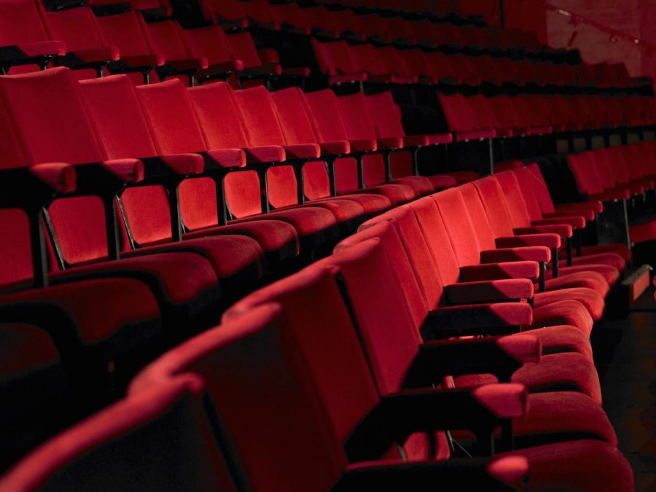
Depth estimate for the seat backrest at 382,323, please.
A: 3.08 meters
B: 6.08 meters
A
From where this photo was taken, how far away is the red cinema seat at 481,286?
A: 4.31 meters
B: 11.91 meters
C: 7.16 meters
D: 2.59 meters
A
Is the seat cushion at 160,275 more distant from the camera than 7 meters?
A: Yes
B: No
B
